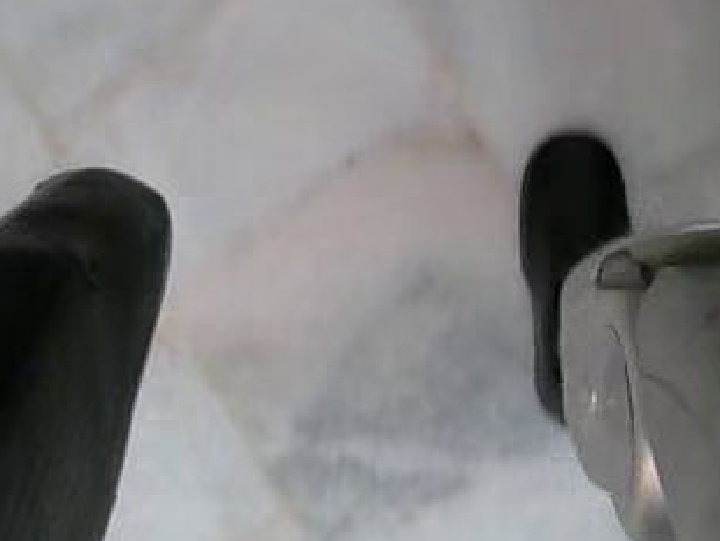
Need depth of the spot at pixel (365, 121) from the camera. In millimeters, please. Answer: 635 mm
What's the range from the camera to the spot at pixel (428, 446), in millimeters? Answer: 661 mm
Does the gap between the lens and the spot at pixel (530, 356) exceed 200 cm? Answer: no
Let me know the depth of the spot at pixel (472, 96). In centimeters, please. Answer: 62.5 cm
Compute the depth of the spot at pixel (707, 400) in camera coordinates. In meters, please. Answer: 0.178 m
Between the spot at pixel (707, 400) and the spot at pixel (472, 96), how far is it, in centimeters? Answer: 46.9 cm
